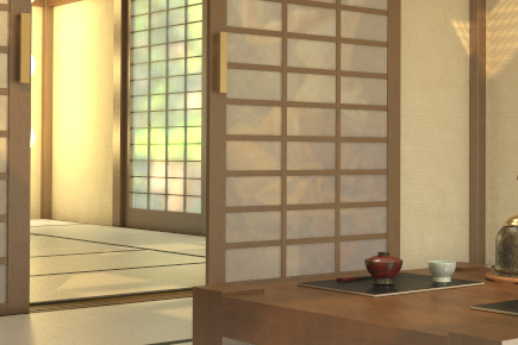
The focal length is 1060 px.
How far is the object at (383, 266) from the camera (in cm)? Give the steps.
Endpoints: (365, 264), (402, 264)
Physical span ≈ 9.8 cm
Span in pixels = 402 - 365 = 37 px
Depth = focal length · physical span / span in pixels = 1060 · 9.8 / 37 = 280.8 cm
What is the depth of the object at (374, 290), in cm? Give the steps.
Endpoints: (299, 285), (483, 282)
Physical span ≈ 48.8 cm
Span in pixels = √((483 - 299)² + (285 - 282)²) = 184 px
Depth = focal length · physical span / span in pixels = 1060 · 48.8 / 184 = 281.1 cm
